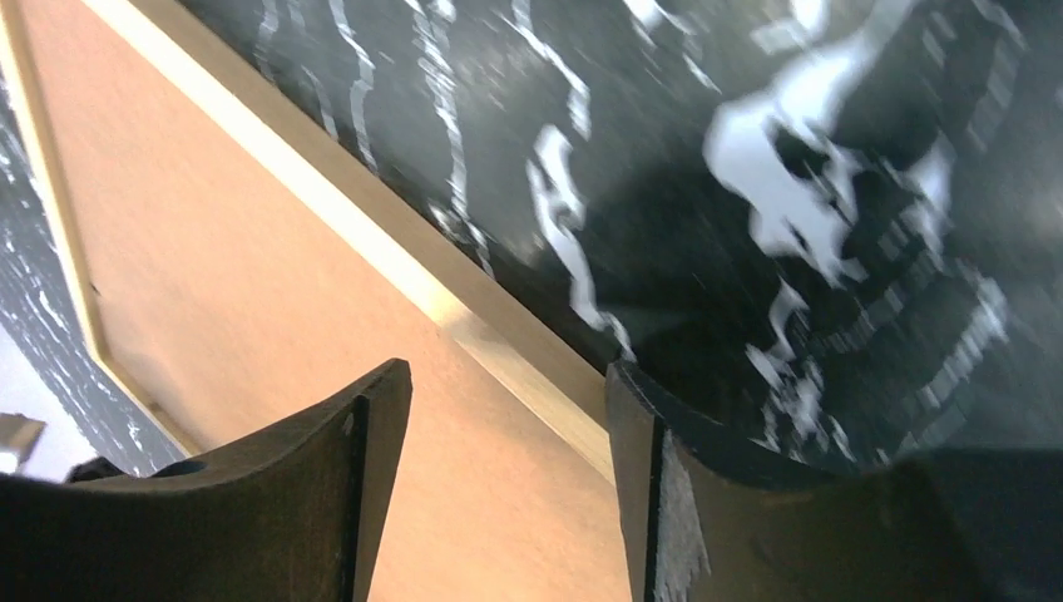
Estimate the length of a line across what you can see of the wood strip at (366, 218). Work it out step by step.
Real size ≈ 2.0 cm
Opposite edges: (346, 241), (391, 192)
Size in the image = √((391 − 346)² + (241 − 192)²) = 67 px
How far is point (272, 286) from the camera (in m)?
0.226
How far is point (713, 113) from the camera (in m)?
0.106
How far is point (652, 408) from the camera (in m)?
0.102
